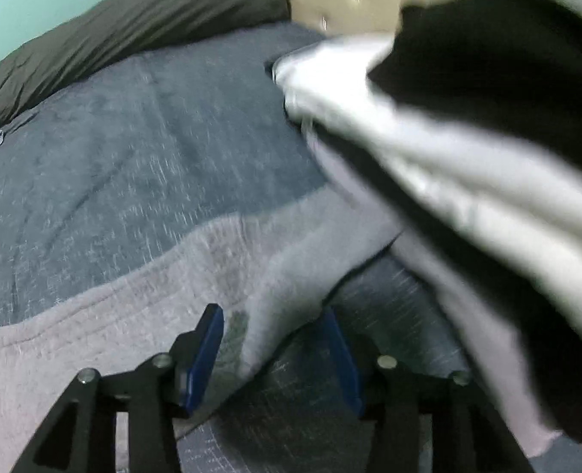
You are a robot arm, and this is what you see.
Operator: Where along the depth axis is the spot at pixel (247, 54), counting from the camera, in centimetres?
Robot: Approximately 43.7 centimetres
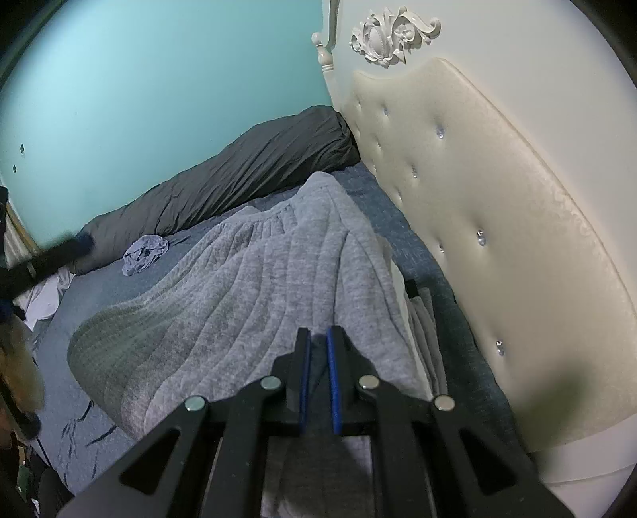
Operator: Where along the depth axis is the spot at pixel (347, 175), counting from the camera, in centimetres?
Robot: Approximately 73.4 centimetres
